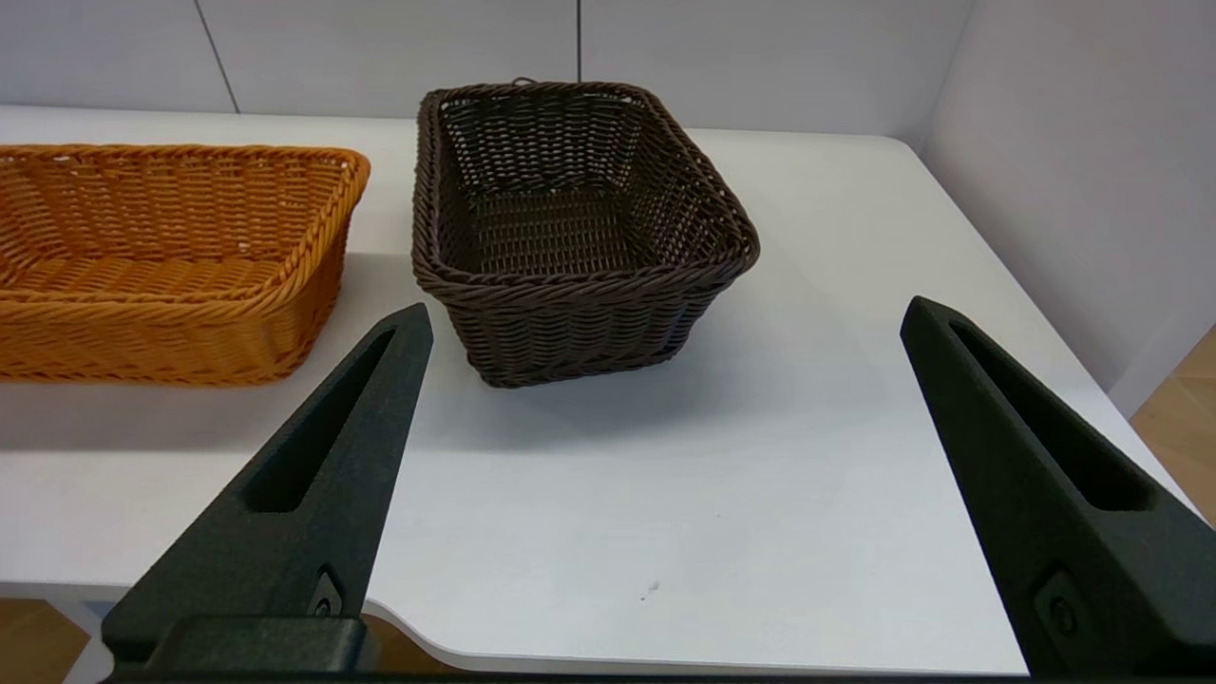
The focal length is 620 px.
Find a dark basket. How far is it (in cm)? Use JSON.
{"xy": [571, 223], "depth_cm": 53.8}
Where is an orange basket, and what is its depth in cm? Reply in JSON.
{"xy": [171, 256], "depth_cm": 47.7}
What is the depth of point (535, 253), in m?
0.504
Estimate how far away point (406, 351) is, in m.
0.107
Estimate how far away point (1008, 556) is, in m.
0.089
